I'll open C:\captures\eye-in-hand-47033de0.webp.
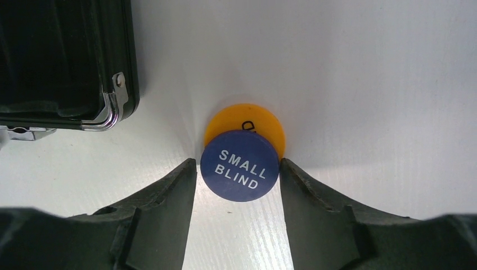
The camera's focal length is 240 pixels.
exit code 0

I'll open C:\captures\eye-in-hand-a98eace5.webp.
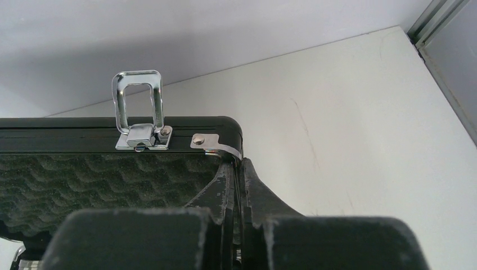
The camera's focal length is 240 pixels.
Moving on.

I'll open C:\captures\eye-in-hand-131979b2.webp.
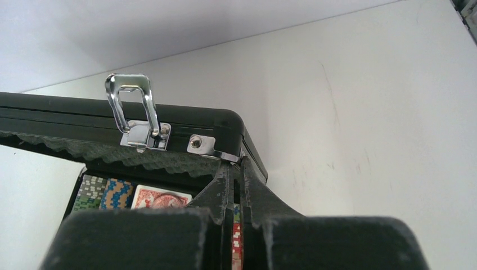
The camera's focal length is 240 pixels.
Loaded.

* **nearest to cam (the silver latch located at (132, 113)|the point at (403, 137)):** the silver latch located at (132, 113)
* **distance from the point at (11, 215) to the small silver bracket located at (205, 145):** 495 millimetres
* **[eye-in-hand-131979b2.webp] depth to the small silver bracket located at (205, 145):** 128 millimetres
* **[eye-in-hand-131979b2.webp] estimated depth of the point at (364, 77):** 374 millimetres
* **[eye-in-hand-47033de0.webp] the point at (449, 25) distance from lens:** 118 millimetres
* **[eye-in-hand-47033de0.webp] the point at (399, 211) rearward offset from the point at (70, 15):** 37 millimetres
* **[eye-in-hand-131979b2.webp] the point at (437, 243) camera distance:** 293 millimetres
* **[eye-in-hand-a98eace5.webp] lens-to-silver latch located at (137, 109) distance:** 392 millimetres
